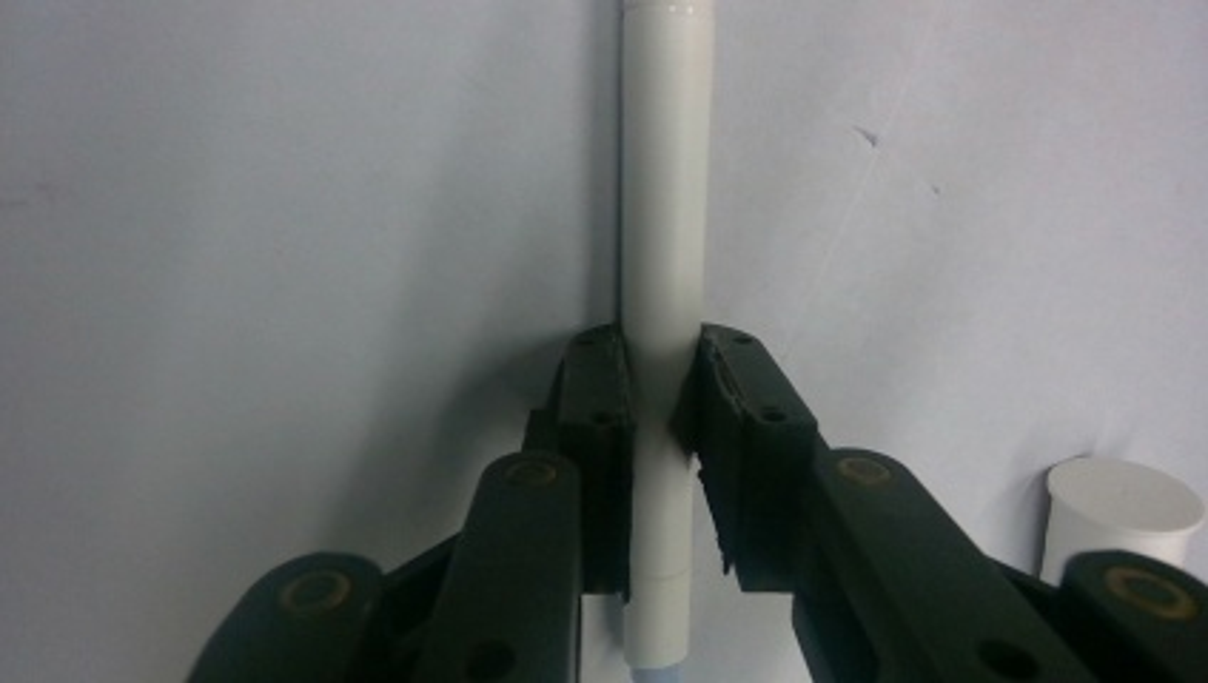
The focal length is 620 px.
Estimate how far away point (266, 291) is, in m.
0.090
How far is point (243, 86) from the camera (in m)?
0.082
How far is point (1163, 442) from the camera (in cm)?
15.4
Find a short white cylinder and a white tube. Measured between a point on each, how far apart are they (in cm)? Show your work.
Short white cylinder: pixel (1126, 507), depth ≈ 13.3 cm
White tube: pixel (673, 305), depth ≈ 8.5 cm
Offset in the image plane ≈ 11.2 cm
Depth offset = 13.3 - 8.5 = 4.8 cm
Distance = √(offset in the image plane² + depth offset²) = √(11.2² + 4.8²) = 12.2 cm
